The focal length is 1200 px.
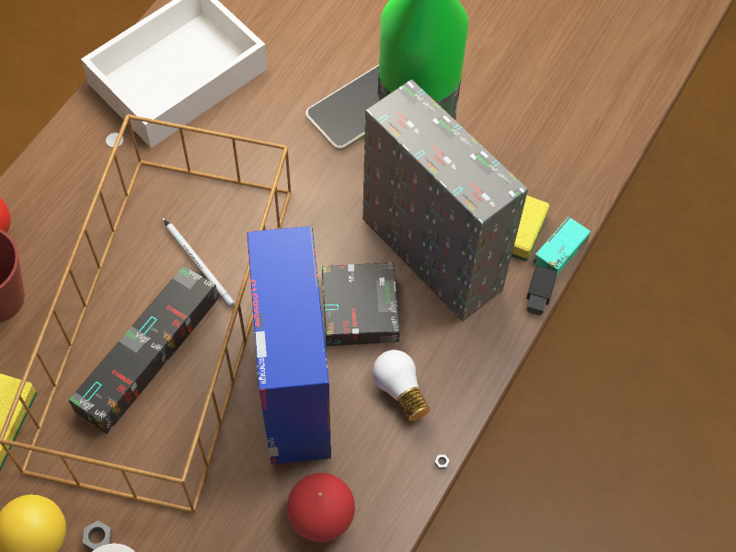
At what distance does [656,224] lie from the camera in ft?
7.852

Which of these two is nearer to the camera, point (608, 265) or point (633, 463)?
point (633, 463)

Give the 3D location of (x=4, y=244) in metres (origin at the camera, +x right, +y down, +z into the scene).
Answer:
(-0.383, -0.033, 1.265)

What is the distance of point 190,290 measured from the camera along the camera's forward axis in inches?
50.25

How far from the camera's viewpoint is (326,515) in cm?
114.0

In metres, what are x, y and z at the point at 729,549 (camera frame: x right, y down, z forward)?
(0.627, 0.475, 2.083)

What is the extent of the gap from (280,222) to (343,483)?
330mm

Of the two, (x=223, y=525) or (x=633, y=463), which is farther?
(x=633, y=463)

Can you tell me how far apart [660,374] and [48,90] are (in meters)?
1.375

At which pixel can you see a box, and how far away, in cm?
(440, 199), 116.0 cm

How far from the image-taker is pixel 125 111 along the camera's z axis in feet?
4.570

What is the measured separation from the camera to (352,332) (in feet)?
4.145

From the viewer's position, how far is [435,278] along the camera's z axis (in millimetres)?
1289

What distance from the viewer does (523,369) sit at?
2.238 metres

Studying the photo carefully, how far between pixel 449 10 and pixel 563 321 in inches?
47.62

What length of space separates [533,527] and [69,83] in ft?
4.339

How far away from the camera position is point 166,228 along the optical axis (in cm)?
134.6
